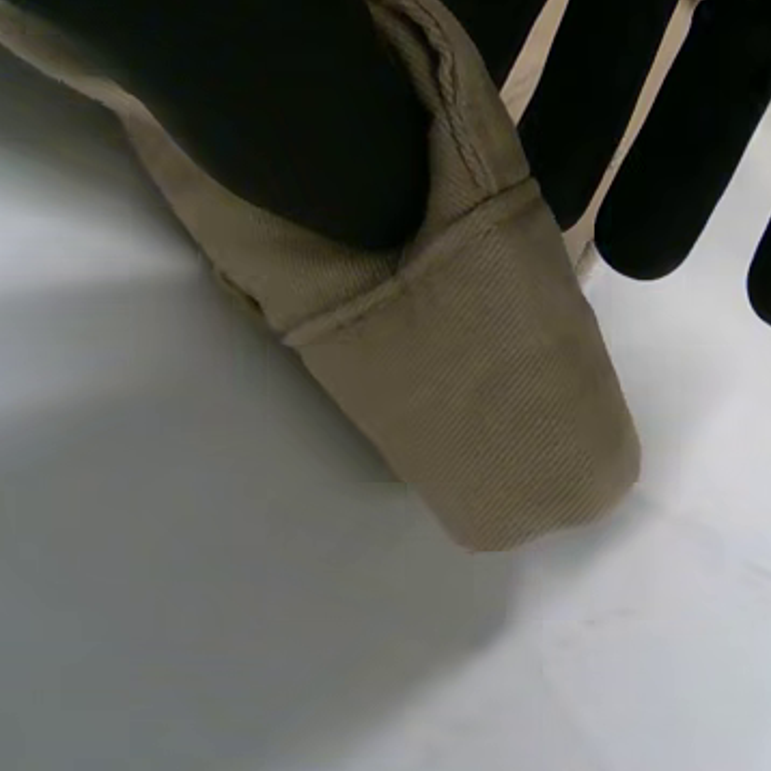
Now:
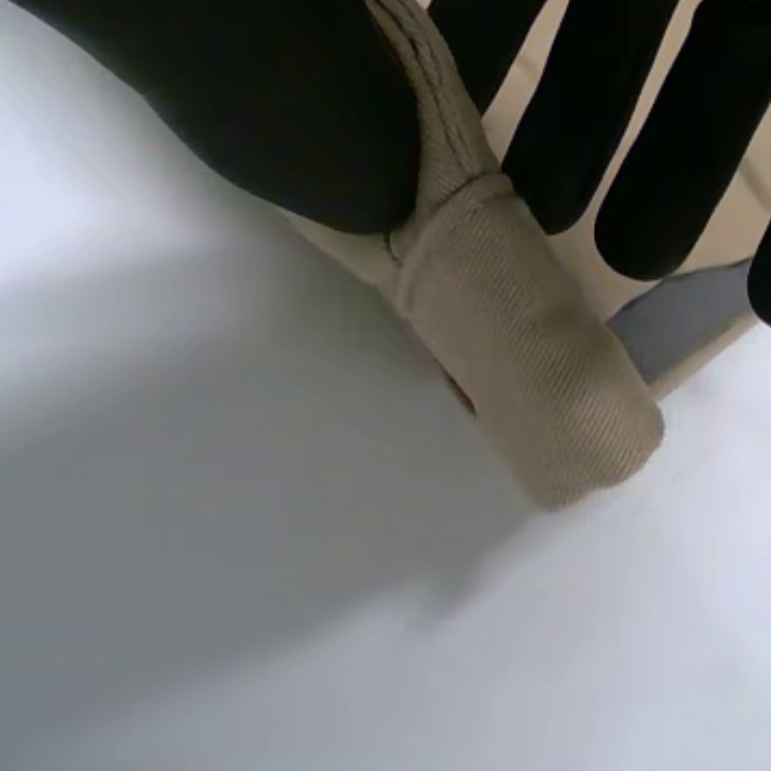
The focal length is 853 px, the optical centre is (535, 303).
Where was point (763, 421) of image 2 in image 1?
[701, 529]
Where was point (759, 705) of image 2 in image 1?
out of view
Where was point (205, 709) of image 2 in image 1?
out of view
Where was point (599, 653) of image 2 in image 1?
out of view
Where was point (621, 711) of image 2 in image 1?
out of view
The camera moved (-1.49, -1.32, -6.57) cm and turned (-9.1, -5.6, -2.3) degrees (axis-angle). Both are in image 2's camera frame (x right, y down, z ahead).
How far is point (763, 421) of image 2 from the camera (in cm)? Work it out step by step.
Match in image 1: (701, 529)
Lens distortion: small
Without the rotation = (701, 529) rotated by (9.1, 5.6, 2.3) degrees = (777, 400)
Disparity in y = 400 - 421 = -21 px
Pixels from centre = 400 - 303 = 97 px
Depth = (focal length * move down - pixels from centre * move ahead) / disparity = (853 * (-1.32) - 97 * (-6.57)) / (-21) = (-1125.96 - (-637.29)) / (-21) = -488.67 / (-21) = 23.3 cm
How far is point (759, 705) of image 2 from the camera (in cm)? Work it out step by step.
Match in image 1: out of view, so can't triangulate
Estimated depth: about 18.8 cm
